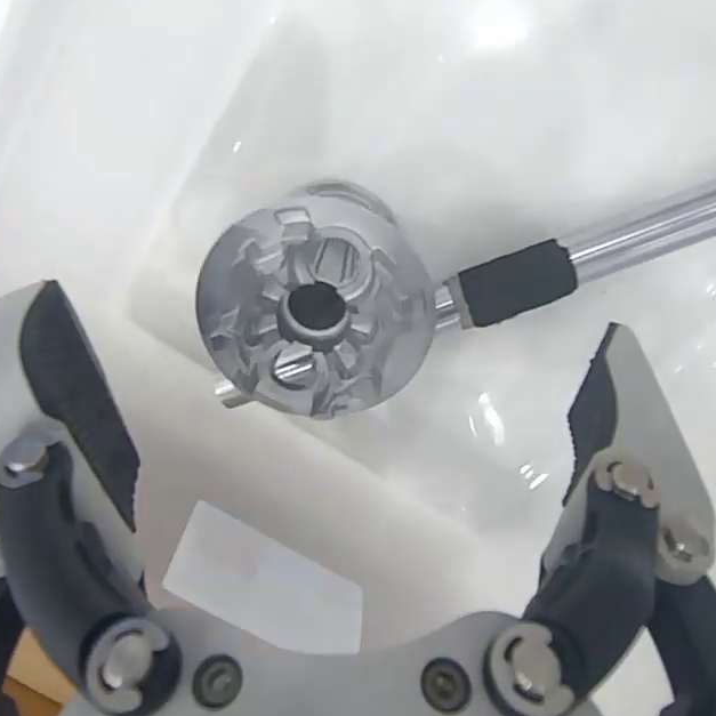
Exceeds 2.7 cm in width: the toothed metal hub?

Yes.

